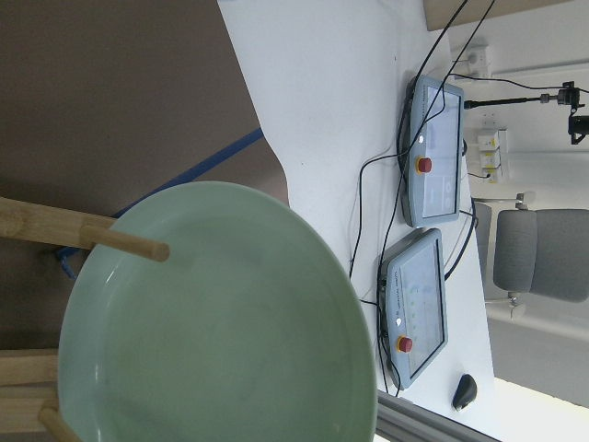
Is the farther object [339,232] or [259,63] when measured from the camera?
[339,232]

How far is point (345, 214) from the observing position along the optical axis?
2.389 feet

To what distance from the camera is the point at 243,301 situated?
222 millimetres

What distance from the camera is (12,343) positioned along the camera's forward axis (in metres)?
0.29

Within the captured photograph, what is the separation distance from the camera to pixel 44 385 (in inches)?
12.01

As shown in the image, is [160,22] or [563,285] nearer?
[160,22]

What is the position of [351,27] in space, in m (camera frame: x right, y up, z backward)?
(0.091, 0.317, -0.691)

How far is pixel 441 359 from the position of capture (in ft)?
3.54

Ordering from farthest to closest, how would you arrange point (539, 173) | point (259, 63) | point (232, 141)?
point (539, 173) > point (259, 63) > point (232, 141)

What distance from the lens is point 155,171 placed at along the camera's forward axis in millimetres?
360

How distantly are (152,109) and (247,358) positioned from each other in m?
0.23

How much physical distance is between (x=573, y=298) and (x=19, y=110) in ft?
7.50

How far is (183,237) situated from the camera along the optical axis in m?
0.23

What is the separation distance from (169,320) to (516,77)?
2.22 m

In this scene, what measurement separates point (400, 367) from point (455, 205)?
1.242 ft

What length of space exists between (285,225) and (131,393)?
0.14m

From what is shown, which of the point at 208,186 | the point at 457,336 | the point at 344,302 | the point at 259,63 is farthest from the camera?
the point at 457,336

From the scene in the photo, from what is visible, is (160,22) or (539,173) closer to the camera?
(160,22)

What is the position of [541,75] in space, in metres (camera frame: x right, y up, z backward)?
(1.117, 0.673, -1.933)

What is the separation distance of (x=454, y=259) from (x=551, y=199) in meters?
1.53

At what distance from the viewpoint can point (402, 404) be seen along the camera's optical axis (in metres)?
0.54

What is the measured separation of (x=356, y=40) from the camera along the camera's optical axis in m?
0.70

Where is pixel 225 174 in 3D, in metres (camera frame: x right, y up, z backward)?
(-0.066, 0.047, -0.411)
